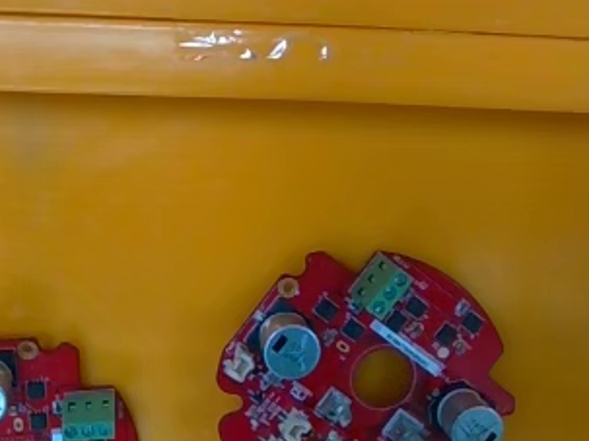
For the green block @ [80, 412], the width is 1.5 centimetres.
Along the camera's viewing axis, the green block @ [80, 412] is 23.3 centimetres out.
